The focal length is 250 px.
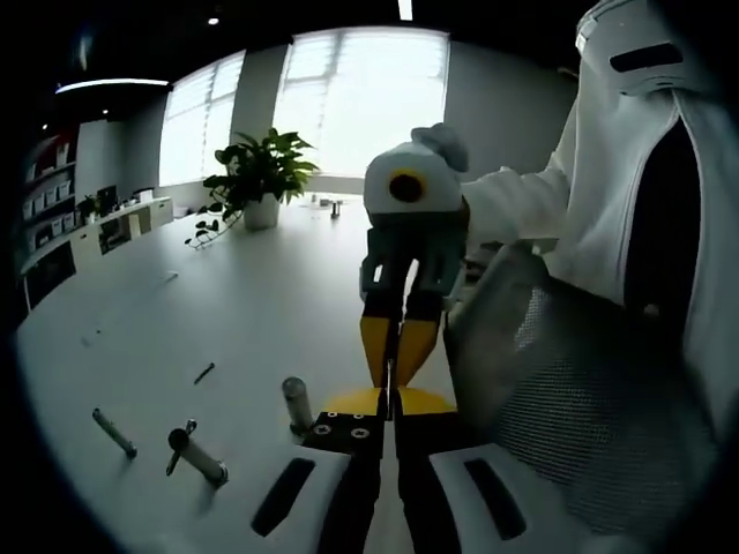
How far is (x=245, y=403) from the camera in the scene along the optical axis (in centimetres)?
20.0

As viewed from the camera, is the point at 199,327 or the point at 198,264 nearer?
the point at 199,327

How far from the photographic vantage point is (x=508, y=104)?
1725mm

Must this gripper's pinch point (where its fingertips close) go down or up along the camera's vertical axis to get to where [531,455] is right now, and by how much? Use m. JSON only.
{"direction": "down", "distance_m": 0.096}

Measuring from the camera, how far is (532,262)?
25.9 cm

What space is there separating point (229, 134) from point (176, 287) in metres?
2.825

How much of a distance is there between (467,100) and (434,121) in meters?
0.411

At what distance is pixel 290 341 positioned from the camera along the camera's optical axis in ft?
0.990

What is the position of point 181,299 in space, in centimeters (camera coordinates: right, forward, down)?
(-37.4, 33.3, 3.3)

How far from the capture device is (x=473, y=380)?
270 millimetres

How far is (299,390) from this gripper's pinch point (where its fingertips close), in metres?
0.085

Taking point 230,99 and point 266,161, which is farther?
point 230,99

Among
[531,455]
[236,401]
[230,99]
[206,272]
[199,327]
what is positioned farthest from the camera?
[230,99]

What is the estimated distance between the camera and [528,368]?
211 mm

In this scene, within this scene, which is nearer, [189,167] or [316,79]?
[316,79]

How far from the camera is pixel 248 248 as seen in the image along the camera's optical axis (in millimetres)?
587

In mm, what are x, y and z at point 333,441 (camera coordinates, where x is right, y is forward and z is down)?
(-18, 70, 56)

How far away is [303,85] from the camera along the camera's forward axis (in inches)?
73.65

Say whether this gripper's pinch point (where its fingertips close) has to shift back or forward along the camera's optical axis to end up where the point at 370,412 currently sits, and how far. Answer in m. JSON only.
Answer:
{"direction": "back", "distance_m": 0.023}

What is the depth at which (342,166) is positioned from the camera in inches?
88.74

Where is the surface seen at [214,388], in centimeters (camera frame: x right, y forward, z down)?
(-19.0, 20.3, 11.9)

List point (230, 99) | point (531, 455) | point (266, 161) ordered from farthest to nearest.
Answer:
point (230, 99), point (266, 161), point (531, 455)

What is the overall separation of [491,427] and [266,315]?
0.338 metres

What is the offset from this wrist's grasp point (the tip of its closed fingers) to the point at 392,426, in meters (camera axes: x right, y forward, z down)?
(0.003, 0.091, 0.081)

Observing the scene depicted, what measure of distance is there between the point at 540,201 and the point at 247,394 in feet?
1.329

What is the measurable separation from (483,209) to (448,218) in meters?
0.086

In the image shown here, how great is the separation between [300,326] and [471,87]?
260.1 cm
